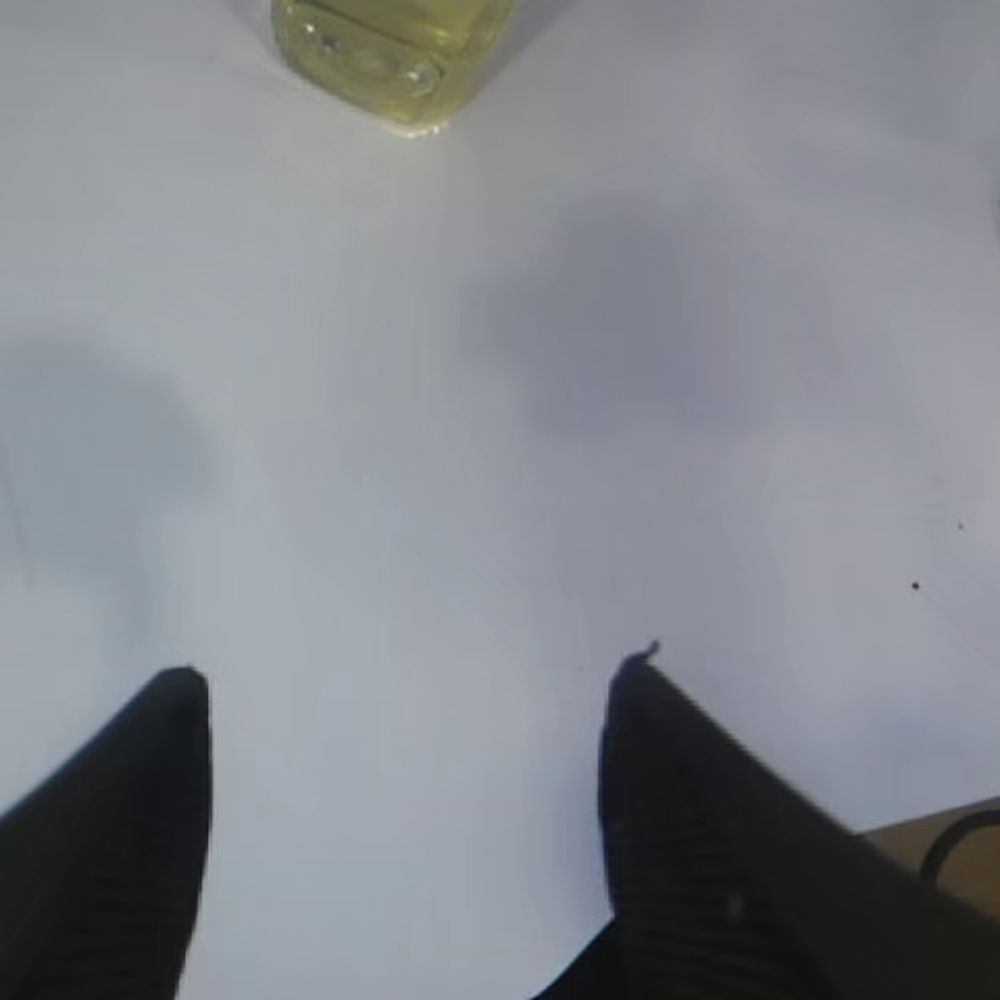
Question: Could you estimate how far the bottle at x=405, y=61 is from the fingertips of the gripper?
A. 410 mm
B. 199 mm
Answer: B. 199 mm

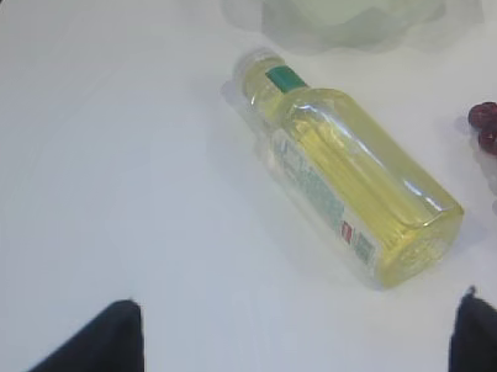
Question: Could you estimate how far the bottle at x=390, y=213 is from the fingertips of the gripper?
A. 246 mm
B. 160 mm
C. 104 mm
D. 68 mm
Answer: A. 246 mm

